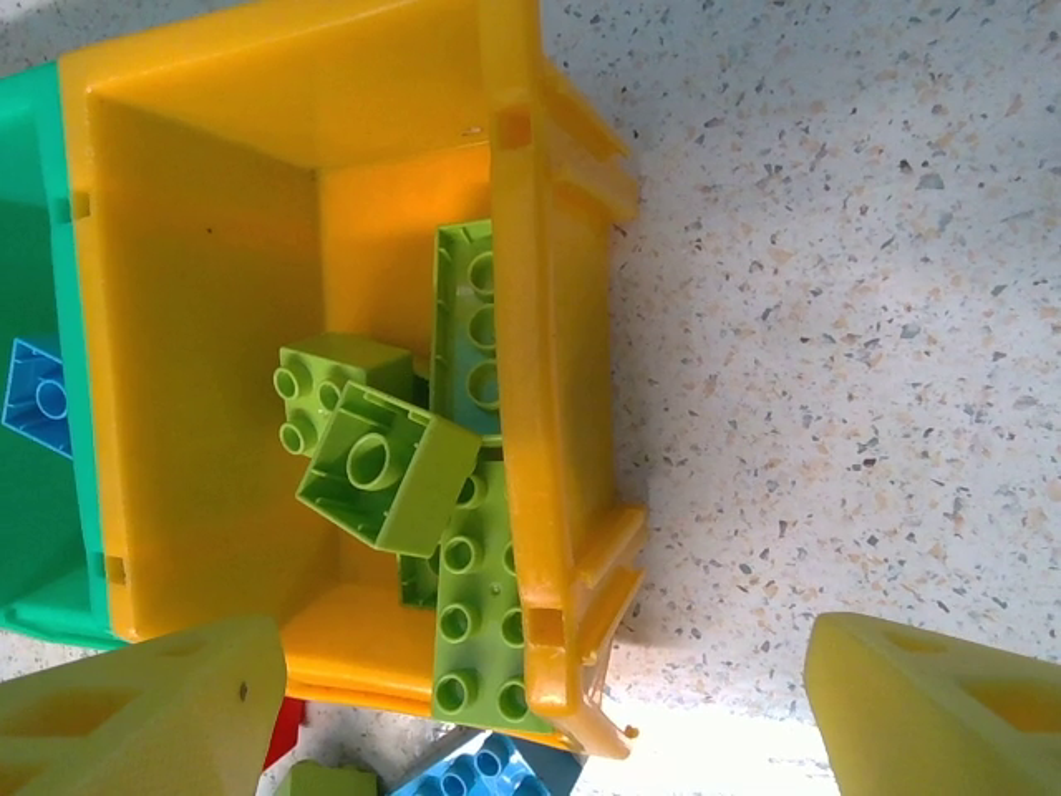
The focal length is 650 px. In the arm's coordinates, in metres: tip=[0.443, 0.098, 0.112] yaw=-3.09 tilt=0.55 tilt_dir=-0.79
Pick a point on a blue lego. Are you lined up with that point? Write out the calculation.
Blue lego: pixel (35, 398)
Where the gripper would land: (608, 575)
Error right in the image: about -0.204 m
Error up in the image: about 0.032 m
Image right, in the arm's axes = (cos(yaw), sin(yaw)) = (cos(-3.09), sin(-3.09)) = (-0.999, -0.052)
Image up, in the arm's axes = (-sin(yaw), cos(yaw)) = (0.052, -0.999)
Move = error right * image right + error up * image up = -0.204 * (-0.999, -0.052) + 0.032 * (0.052, -0.999) = (0.205, -0.021) m
Goal = tip + move = (0.443, 0.098) + (0.205, -0.021) = (0.648, 0.077) m
Distance to move = sqrt(0.205^2 + (-0.021)^2) = 0.206 m
Lined up (within 0.02 m)? 0.206 >= 0.02, so no
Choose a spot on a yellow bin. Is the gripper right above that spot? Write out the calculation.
Yellow bin: pixel (274, 153)
Where the gripper would land: (608, 575)
Error right in the image: about -0.114 m
Error up in the image: about 0.105 m
Image right, in the arm's axes = (cos(yaw), sin(yaw)) = (cos(-3.09), sin(-3.09)) = (-0.999, -0.052)
Image up, in the arm's axes = (-sin(yaw), cos(yaw)) = (0.052, -0.999)
Move = error right * image right + error up * image up = -0.114 * (-0.999, -0.052) + 0.105 * (0.052, -0.999) = (0.119, -0.099) m
Goal = tip + move = (0.443, 0.098) + (0.119, -0.099) = (0.562, -0.001) m
Distance to move = sqrt(0.119^2 + (-0.099)^2) = 0.155 m
Lined up (within 0.02 m)? 0.155 >= 0.02, so no
